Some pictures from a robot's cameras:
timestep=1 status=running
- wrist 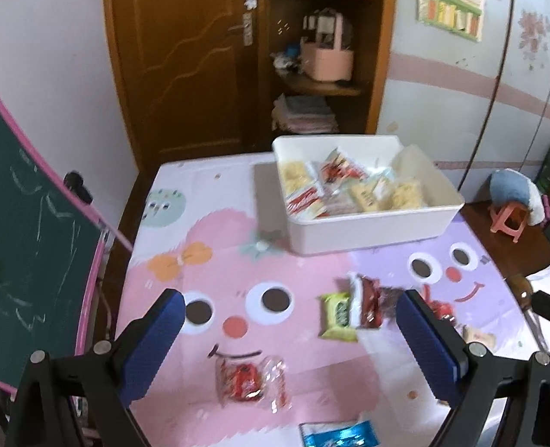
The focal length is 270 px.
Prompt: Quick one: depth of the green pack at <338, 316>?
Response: Roughly 33 cm

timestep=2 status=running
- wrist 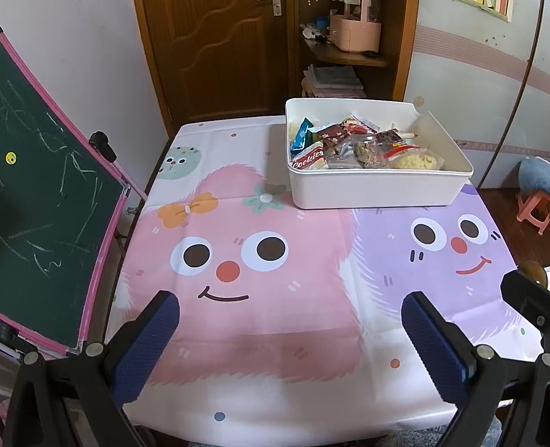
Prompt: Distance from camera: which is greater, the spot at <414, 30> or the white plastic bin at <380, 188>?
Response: The spot at <414, 30>

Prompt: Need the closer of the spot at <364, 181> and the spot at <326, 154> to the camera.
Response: The spot at <364, 181>

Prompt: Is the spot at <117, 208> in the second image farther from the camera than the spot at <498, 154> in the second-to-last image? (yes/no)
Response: No

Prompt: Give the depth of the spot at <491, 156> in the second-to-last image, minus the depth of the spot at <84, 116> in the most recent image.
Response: 43 cm

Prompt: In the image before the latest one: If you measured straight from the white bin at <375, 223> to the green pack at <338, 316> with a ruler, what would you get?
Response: Roughly 15 cm

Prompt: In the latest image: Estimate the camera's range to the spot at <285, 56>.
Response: Roughly 134 cm

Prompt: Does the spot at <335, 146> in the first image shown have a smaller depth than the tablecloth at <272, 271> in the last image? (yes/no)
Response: No

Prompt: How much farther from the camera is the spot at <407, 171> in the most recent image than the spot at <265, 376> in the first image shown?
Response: 6 cm

